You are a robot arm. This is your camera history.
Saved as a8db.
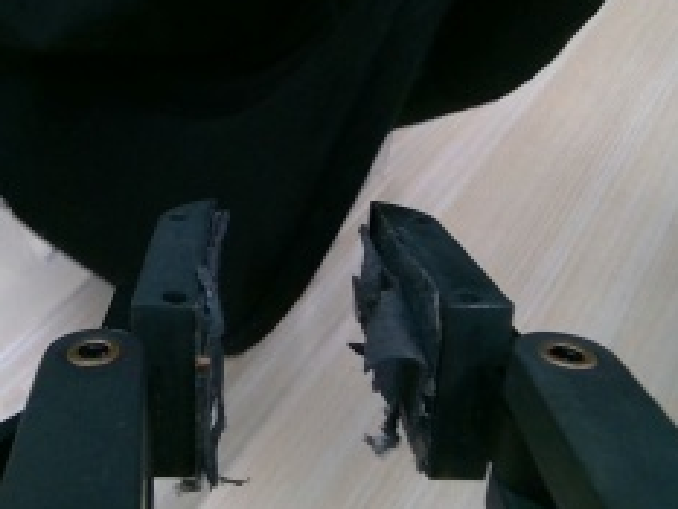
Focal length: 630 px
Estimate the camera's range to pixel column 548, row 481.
66 mm
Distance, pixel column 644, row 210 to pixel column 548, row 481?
285 mm
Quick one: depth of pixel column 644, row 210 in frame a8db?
321 mm
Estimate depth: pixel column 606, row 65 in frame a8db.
392 mm
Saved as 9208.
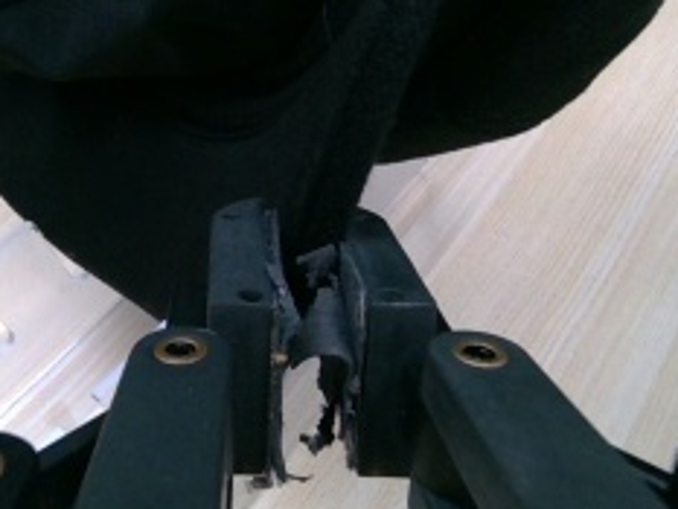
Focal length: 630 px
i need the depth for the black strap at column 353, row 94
86 mm
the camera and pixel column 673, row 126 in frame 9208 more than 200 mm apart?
yes
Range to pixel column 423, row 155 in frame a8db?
331 mm
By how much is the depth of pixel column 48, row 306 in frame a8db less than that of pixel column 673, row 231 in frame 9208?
47 mm
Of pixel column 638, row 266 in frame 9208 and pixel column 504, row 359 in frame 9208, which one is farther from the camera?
pixel column 638, row 266 in frame 9208
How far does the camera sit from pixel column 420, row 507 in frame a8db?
224 mm
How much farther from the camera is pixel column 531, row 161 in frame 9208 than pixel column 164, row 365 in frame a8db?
241 mm
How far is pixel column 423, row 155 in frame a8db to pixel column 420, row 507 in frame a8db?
174 mm
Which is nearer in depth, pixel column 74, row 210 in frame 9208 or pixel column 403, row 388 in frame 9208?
pixel column 403, row 388 in frame 9208
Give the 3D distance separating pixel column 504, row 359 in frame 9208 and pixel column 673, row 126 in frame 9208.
303 mm
